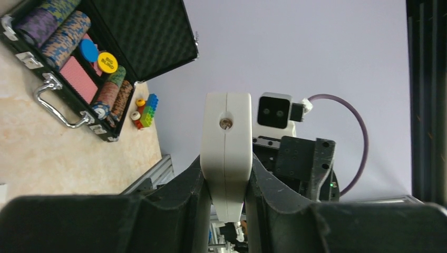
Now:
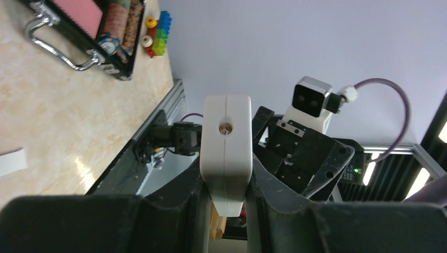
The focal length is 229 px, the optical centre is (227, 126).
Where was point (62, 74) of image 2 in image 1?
[57, 129]
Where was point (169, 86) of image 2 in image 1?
[157, 158]
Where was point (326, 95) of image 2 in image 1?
moved
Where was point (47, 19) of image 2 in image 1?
[52, 84]
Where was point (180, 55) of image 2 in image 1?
[168, 132]
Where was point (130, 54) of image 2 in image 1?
[118, 120]
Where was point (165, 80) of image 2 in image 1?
[153, 153]
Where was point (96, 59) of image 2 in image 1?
[87, 119]
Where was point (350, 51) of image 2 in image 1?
[315, 113]
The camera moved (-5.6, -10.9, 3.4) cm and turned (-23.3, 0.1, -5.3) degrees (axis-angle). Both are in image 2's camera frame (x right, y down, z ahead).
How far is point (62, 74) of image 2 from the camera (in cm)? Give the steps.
In image 1: (57, 129)
Lens distortion: small
Corrected for the turn = (57, 129) rotated by (23.3, -0.1, 5.3) degrees = (45, 13)
Parallax in y = 13 − 74 = -61 px
Pixels from centre = 13 − 126 = -113 px
Depth = (focal length × move down − pixels from centre × move ahead) ÷ parallax = (229 × (-10.9) − (-113) × 3.4) ÷ (-61) = (-2496.1 − (-384.2)) ÷ (-61) = -2111.9 ÷ (-61) = 34.6 cm
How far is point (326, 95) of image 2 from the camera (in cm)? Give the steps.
In image 1: it moved, so can't triangulate
Depth ≈ 27.3 cm
